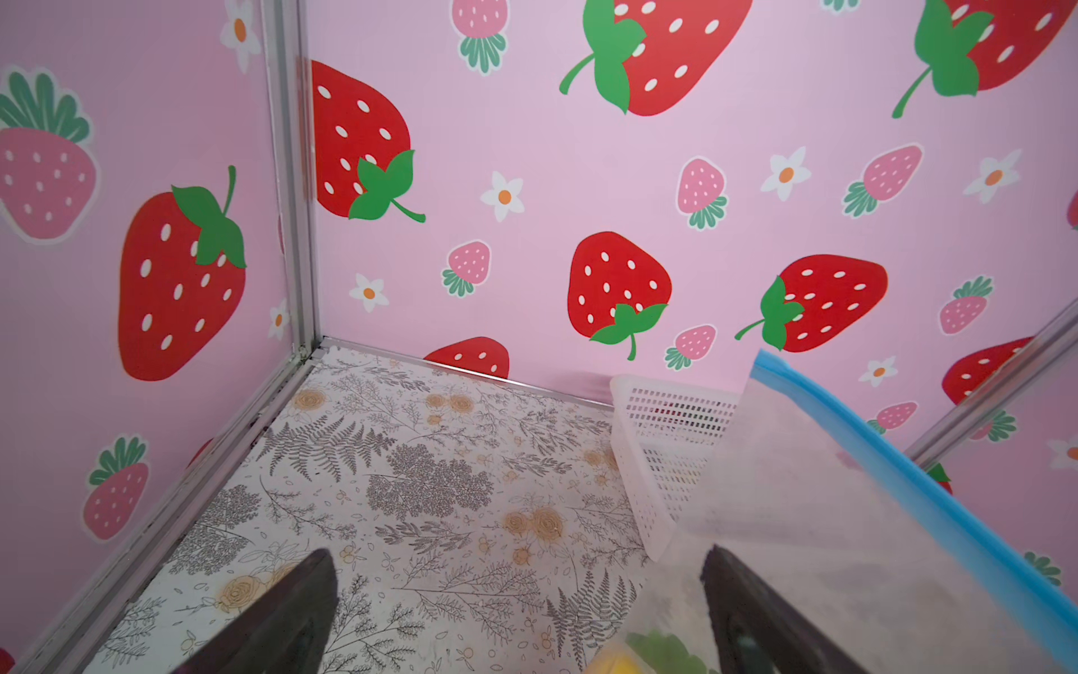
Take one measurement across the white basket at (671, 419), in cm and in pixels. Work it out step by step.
True size ≈ 25.7 cm
Opposite edges: (647, 552), (675, 383)
Size in the image = √((675 − 647)² + (552 − 383)²) = 171 px
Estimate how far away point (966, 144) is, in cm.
50.0
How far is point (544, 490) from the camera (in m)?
0.522
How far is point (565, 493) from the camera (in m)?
0.527
